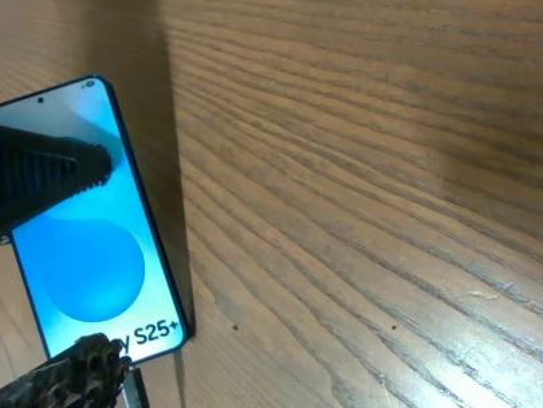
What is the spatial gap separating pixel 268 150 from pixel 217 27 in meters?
0.081

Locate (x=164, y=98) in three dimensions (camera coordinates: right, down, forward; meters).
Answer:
(-0.064, -0.064, 0.273)

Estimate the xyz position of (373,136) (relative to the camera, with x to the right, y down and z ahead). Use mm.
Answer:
(39, -26, 161)

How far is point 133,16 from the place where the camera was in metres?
0.306

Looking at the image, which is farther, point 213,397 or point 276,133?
point 213,397

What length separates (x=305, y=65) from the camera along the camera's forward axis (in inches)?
7.38

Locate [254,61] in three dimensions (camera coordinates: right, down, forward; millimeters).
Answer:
(-8, -69, 212)

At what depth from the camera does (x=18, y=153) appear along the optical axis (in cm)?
23.5

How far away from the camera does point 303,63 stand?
0.187m

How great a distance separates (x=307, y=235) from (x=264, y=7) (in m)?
0.111

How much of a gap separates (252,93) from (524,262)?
0.467ft

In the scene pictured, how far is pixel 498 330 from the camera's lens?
127mm

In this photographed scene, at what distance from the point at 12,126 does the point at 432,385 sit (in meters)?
0.240

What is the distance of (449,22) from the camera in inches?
5.47

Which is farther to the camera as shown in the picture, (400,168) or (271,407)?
(271,407)

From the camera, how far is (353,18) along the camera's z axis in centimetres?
16.9

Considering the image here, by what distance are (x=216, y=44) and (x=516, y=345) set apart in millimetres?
198

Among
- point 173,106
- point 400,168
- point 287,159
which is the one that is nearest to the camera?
point 400,168

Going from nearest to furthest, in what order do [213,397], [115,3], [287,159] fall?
[287,159] → [213,397] → [115,3]

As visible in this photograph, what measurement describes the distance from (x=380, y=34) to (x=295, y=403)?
0.513 ft

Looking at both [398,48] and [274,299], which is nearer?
[398,48]

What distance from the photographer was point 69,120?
0.802 ft

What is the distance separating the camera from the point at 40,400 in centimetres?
7.8
